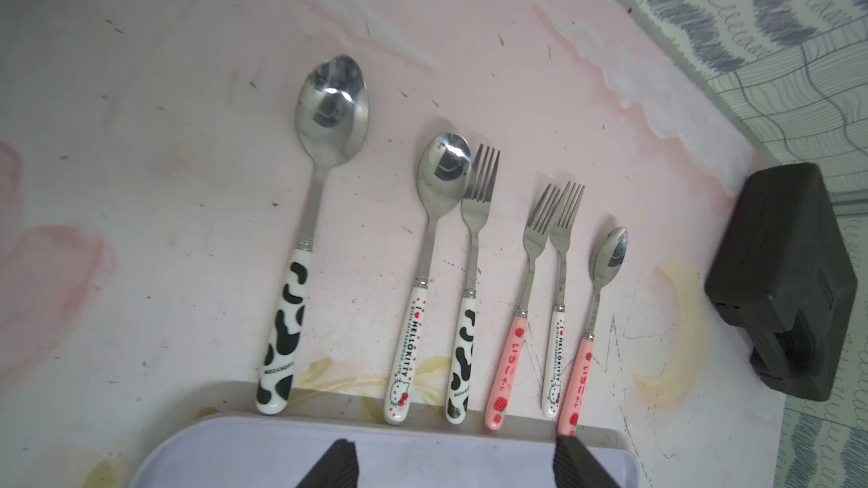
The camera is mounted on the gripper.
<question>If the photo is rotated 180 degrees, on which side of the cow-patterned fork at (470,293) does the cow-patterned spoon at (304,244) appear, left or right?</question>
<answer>right</answer>
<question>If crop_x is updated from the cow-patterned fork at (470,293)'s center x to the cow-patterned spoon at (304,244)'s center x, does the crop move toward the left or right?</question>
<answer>left</answer>
